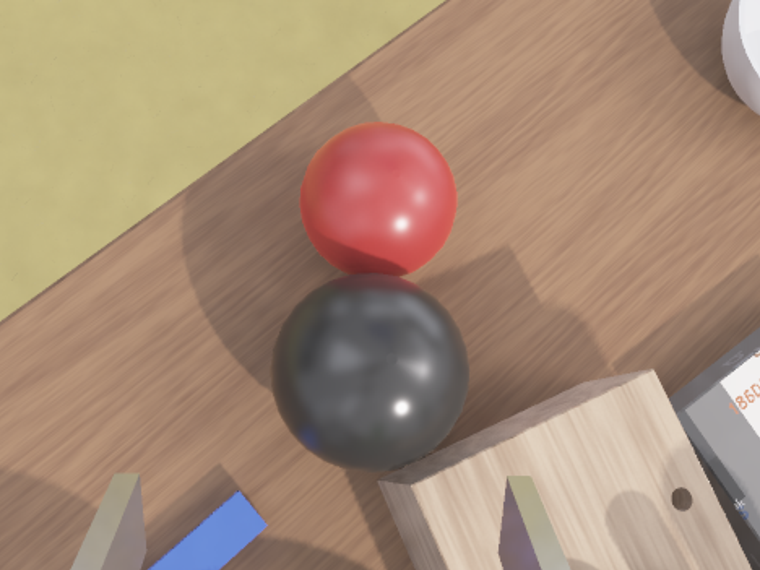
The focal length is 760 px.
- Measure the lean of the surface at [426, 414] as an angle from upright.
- 53 degrees.
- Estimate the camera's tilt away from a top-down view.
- 18 degrees.
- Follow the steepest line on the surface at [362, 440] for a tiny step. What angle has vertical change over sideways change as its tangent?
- 49 degrees.
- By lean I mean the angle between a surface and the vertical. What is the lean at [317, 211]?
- 24 degrees.
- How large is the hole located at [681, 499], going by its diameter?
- 0.8 cm.
